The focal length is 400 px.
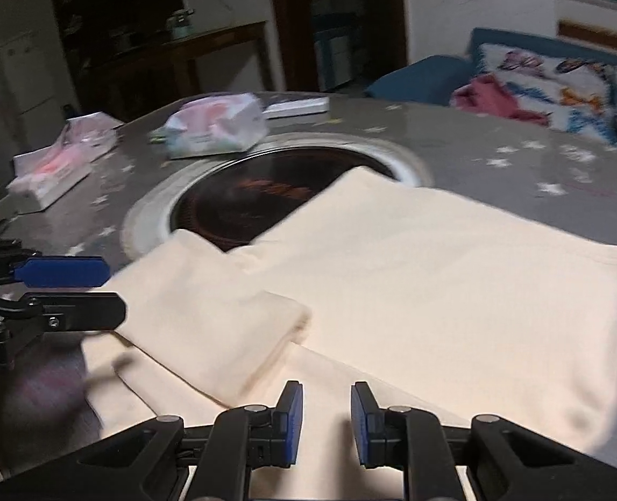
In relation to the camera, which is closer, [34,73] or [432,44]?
[432,44]

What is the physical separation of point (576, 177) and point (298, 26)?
2410 millimetres

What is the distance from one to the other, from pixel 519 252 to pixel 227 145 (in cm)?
36.6

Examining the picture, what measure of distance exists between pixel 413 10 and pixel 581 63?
884 millimetres

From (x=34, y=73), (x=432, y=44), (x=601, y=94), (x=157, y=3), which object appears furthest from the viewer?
(x=34, y=73)

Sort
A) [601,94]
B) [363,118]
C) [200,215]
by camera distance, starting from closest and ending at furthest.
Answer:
[200,215], [363,118], [601,94]

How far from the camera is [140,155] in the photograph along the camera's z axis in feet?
1.918

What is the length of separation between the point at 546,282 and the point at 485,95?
135.3 cm

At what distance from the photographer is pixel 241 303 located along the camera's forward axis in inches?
9.41

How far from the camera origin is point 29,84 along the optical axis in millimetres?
3060

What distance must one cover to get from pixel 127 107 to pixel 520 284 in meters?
2.972

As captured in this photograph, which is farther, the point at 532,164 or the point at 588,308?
the point at 532,164

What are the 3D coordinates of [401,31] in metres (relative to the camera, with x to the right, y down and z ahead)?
(0.475, -1.181, 1.865)

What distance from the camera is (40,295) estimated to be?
0.511 ft

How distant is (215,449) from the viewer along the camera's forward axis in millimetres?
74

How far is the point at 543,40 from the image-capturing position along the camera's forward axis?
4.517 ft

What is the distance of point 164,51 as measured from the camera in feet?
6.277

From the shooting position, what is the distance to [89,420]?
20.0cm

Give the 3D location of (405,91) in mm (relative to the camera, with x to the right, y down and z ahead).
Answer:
(312, -533, 1219)

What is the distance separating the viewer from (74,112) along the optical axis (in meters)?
3.721

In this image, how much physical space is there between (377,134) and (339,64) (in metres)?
3.144

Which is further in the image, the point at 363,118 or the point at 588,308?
the point at 363,118

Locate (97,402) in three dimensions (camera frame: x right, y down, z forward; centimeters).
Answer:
(-12.9, 8.8, 20.4)
